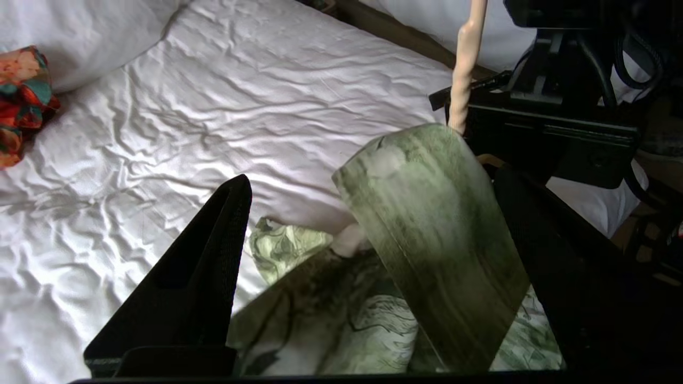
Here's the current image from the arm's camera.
farther target (pixel column 22, row 231, pixel column 63, row 69):
Pixel column 63, row 69
farther object (pixel column 98, row 175 | pixel column 125, row 96):
Pixel column 125, row 96
lens-to-pixel column 653, row 157 distance:
135 cm
pixel column 311, row 96 behind pixel column 113, row 234 (depth):
14 cm
